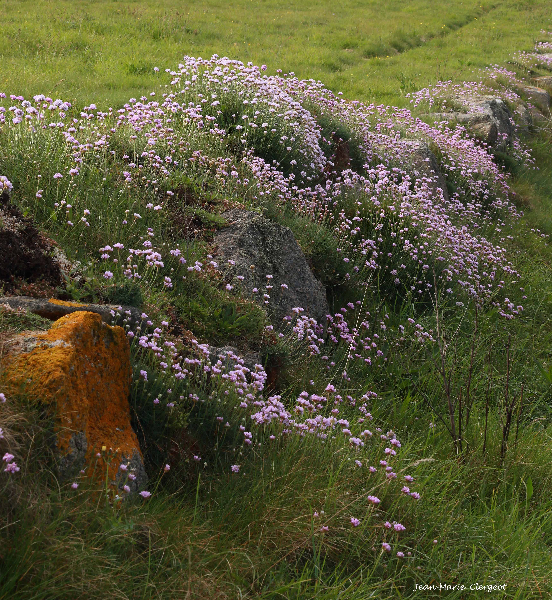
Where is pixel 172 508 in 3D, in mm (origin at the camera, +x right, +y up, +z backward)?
(-466, -944, -2484)

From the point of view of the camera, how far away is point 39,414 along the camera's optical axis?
7.24 ft

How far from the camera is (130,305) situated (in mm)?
3541

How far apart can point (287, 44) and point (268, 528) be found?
16.4m

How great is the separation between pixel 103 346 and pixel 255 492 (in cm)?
105

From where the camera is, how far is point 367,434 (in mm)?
3517

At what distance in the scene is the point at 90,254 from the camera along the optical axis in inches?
155

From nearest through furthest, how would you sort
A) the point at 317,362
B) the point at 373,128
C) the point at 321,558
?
the point at 321,558, the point at 317,362, the point at 373,128

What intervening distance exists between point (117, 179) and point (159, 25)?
11539 millimetres

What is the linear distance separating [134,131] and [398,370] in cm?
365

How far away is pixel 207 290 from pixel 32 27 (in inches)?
432

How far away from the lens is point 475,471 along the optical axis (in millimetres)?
3694

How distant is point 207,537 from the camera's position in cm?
234

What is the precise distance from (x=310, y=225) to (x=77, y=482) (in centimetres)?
414

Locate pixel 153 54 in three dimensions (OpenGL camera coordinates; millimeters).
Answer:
(-2645, 5313, -11885)

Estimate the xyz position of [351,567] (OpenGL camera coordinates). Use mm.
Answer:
(350, -1241, -2549)

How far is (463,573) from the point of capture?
2672mm

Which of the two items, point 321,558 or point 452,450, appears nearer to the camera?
point 321,558

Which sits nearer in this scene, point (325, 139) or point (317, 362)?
point (317, 362)

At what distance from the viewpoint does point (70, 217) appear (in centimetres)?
417

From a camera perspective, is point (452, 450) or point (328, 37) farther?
point (328, 37)

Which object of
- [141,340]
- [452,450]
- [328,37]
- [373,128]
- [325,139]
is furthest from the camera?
[328,37]

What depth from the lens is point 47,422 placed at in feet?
7.28
